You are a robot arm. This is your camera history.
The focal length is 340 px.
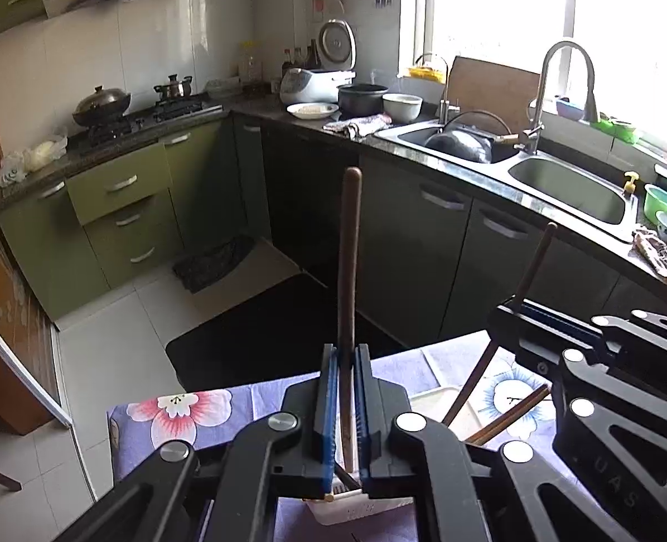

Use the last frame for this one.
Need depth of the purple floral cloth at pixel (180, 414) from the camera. I'd estimate 15.8 in.
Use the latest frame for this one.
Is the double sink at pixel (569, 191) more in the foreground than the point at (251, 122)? Yes
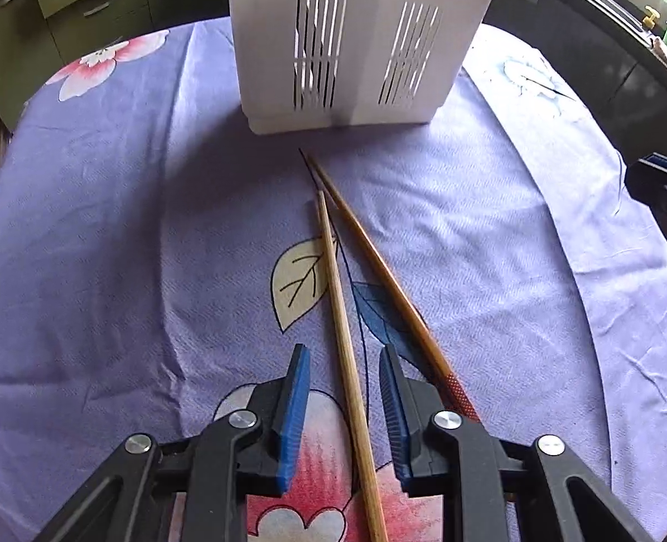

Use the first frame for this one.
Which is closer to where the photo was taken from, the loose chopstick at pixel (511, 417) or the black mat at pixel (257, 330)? That's the loose chopstick.
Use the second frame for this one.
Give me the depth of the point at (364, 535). It's 4.9 in away.
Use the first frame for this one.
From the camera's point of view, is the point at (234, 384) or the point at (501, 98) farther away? I think the point at (234, 384).
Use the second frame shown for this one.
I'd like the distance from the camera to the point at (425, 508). I'd say 5.2 in.
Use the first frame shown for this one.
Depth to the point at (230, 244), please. I'd estimate 76.4 in.
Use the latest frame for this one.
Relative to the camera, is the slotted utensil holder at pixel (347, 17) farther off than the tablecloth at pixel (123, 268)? No
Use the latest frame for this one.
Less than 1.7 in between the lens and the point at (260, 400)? No
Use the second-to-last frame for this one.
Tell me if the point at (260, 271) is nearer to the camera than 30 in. No
